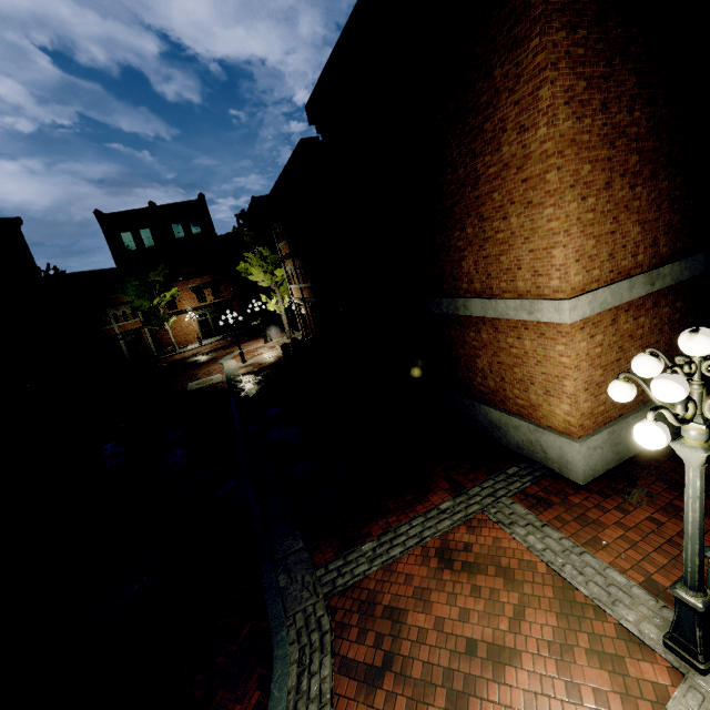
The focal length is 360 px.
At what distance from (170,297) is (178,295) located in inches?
33.2

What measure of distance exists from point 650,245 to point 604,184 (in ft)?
5.49

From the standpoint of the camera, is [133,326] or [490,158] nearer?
[490,158]

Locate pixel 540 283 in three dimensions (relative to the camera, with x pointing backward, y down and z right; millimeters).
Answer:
(-6246, -1259, 3269)

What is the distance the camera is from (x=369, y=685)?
4.41 meters

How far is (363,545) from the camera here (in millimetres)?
6441

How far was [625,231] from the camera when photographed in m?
6.14

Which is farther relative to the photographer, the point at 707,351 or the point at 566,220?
the point at 566,220

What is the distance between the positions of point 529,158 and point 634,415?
5.20m

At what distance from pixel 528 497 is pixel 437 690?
3603mm

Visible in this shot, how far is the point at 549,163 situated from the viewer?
545 centimetres

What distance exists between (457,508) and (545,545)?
1.57 m

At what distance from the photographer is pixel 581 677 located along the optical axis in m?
3.94

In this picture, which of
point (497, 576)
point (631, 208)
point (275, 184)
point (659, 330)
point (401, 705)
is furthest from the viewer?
point (275, 184)

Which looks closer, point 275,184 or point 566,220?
point 566,220

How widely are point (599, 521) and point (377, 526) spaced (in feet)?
12.3

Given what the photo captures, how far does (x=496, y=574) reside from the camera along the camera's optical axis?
17.5ft

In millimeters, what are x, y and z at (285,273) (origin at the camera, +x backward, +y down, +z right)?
(-24641, -5660, -4813)

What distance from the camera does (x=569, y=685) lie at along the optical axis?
391 cm

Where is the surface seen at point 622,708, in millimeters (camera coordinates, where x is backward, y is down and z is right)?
(-3637, 3620, 2745)

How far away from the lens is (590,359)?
20.8ft

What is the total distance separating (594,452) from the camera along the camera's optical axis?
661 centimetres

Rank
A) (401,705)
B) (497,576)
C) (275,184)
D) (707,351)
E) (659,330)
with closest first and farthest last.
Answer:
(707,351) → (401,705) → (497,576) → (659,330) → (275,184)
